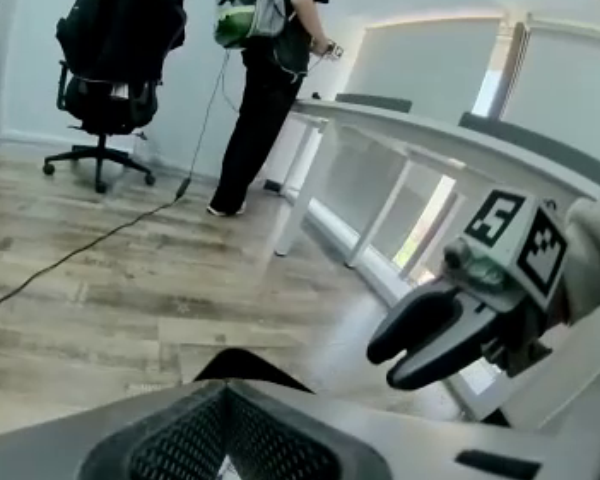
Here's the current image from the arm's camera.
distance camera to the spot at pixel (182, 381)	50 cm
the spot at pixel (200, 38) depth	167 cm
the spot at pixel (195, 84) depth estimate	182 cm
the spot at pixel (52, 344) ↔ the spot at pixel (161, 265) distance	48 cm
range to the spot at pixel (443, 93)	149 cm
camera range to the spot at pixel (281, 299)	101 cm
